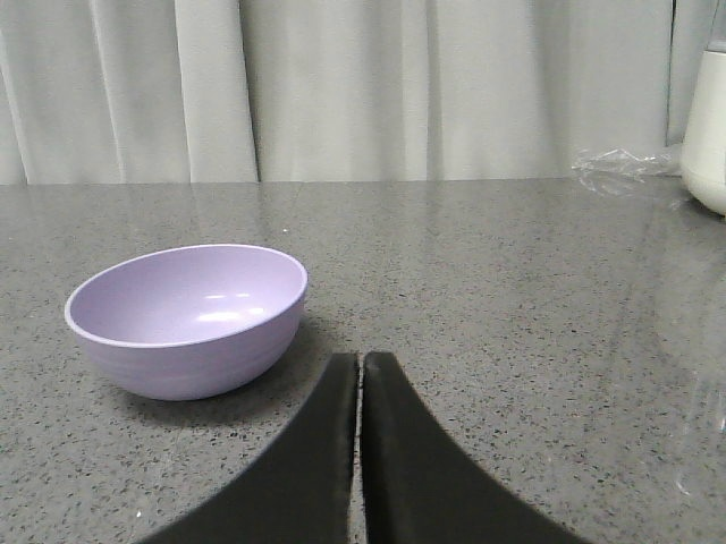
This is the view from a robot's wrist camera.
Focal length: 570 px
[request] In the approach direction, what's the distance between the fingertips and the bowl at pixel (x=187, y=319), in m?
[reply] 0.23 m.
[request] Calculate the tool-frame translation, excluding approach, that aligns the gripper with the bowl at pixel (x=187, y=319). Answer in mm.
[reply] Left 112 mm, down 101 mm.
